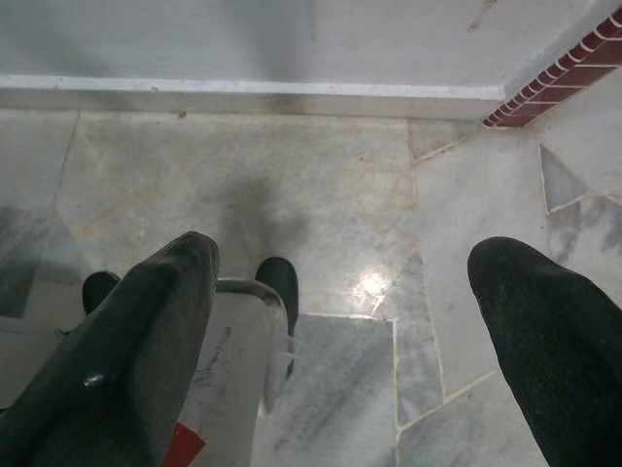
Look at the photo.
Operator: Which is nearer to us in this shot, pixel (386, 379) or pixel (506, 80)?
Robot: pixel (506, 80)
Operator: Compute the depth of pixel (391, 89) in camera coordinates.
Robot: 55.7 centimeters
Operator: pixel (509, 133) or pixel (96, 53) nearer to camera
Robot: pixel (96, 53)
